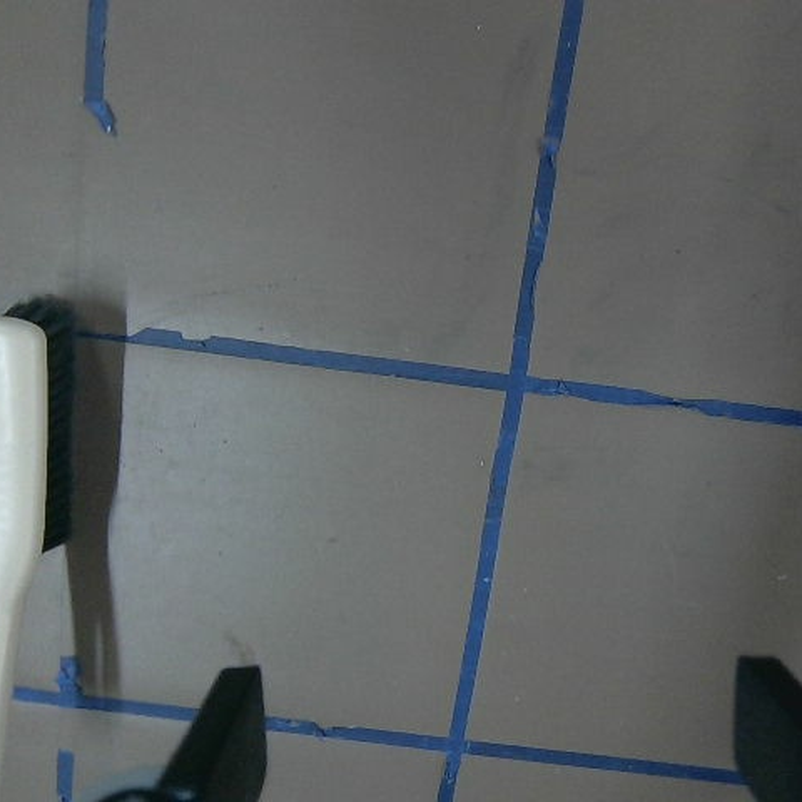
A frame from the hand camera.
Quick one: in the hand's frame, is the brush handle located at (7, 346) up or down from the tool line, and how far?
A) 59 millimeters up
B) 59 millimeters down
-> A
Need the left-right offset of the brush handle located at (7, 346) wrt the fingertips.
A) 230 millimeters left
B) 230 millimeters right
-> A
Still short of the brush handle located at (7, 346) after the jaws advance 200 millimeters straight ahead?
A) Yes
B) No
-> A
